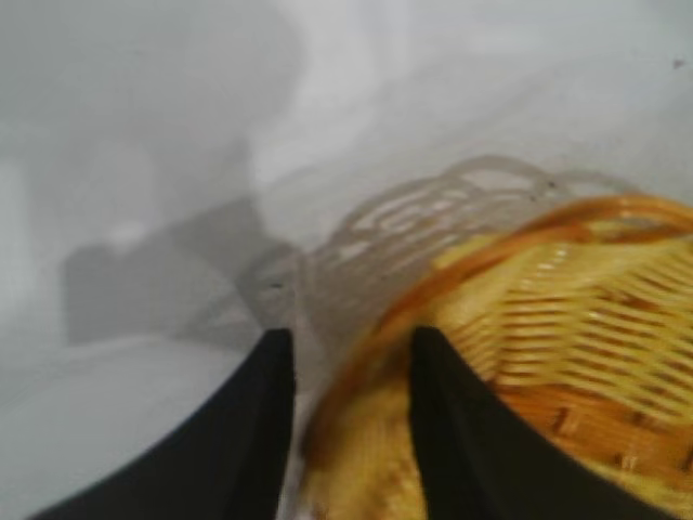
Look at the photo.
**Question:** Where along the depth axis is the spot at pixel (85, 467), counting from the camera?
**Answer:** 0.143 m

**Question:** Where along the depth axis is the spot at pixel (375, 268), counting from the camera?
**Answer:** 0.149 m

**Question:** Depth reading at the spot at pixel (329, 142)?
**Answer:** 0.138 m

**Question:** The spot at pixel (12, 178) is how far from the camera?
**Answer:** 0.125 m

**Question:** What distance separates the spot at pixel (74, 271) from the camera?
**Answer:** 0.132 m

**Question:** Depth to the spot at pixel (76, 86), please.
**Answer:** 0.123 m

